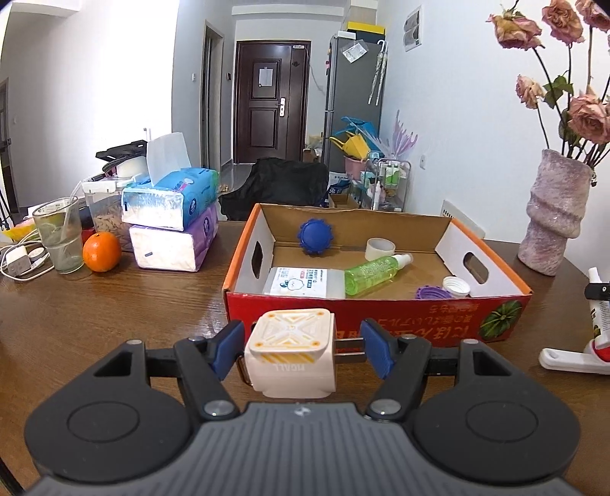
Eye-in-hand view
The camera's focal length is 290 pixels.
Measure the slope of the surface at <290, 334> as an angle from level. 11 degrees
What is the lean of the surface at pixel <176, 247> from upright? 0 degrees
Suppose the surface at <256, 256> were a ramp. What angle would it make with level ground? 70 degrees
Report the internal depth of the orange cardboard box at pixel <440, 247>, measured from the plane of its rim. 0.071 metres
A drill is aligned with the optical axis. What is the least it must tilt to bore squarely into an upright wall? 28 degrees
